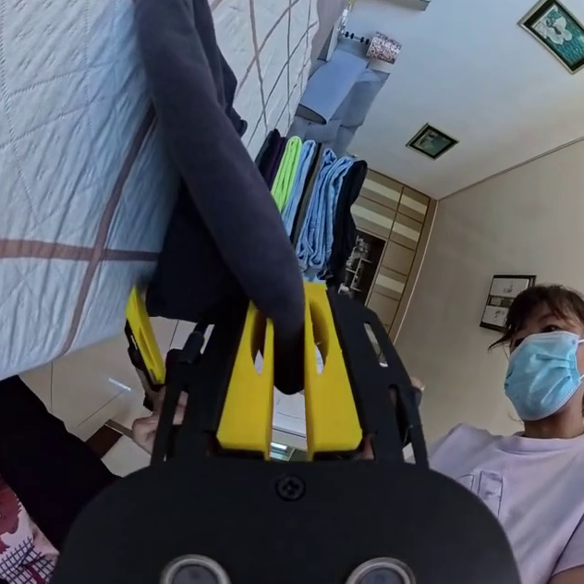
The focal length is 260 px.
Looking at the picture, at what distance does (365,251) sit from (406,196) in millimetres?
992

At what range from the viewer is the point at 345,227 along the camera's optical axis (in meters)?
0.647

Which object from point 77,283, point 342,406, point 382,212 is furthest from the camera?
point 382,212

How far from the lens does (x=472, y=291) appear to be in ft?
7.500

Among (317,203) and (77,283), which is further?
(317,203)

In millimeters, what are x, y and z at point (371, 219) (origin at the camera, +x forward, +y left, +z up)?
(3368, -1078, 979)

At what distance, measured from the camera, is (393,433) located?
6.3cm

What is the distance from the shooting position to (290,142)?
60.0 centimetres

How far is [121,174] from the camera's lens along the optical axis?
6.37 inches

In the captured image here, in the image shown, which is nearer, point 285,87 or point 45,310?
point 45,310

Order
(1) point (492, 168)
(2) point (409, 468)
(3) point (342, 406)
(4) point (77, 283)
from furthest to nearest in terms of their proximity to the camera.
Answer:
1. (1) point (492, 168)
2. (4) point (77, 283)
3. (3) point (342, 406)
4. (2) point (409, 468)

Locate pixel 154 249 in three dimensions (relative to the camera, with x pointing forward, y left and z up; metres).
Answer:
(0.266, 0.154, 0.047)

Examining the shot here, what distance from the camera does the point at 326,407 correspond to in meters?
0.071

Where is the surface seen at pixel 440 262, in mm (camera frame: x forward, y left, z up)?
(2967, -1866, 360)

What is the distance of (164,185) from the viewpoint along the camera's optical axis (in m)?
0.228

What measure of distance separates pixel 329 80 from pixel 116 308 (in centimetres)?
180.0

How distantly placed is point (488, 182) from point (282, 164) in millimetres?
2863

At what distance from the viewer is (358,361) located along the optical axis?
84mm

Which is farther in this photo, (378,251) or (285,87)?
(378,251)

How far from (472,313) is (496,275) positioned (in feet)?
1.442

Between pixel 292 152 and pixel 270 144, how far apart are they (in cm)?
6.0

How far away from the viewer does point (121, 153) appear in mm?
151

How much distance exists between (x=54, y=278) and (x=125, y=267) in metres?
0.089
